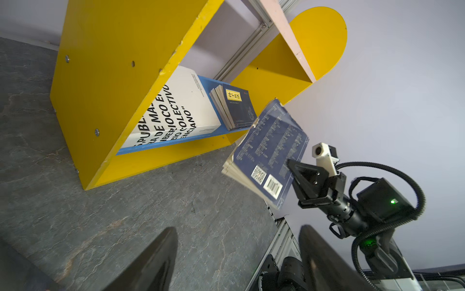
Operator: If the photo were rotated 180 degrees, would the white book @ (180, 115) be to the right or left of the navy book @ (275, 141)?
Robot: Right
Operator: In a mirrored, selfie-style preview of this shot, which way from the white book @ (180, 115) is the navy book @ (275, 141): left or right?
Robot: Left
